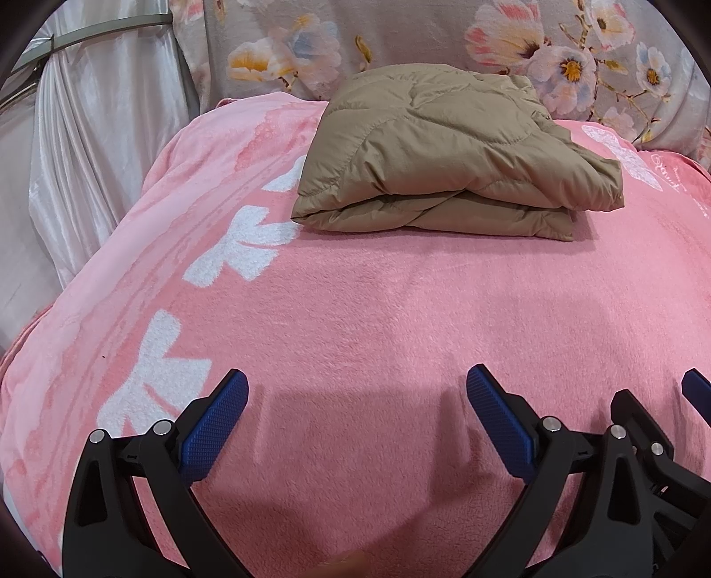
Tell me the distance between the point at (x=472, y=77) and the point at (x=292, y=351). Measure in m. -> 0.341 meters
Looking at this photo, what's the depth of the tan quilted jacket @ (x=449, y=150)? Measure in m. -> 0.152 meters
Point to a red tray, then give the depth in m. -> I don't see the red tray anywhere in the frame.
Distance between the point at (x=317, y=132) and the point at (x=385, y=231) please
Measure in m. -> 0.107 meters
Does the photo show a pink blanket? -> yes
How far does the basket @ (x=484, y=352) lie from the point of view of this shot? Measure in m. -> No basket in view, so I can't say.
